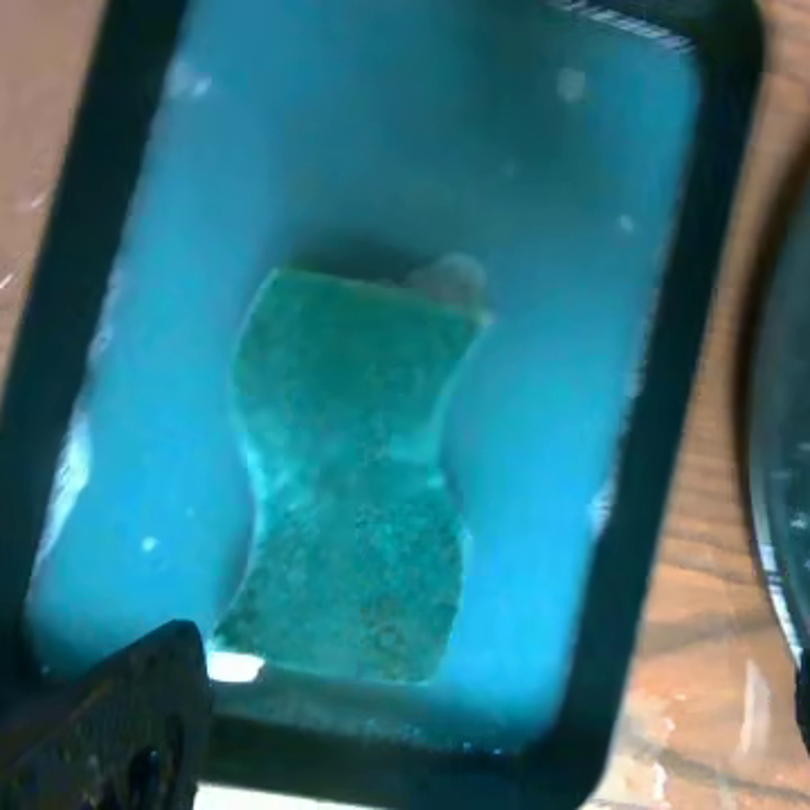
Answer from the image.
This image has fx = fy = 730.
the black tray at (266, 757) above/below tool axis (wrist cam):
13.1 centimetres down
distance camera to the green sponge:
23.2 centimetres
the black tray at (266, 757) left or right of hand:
left
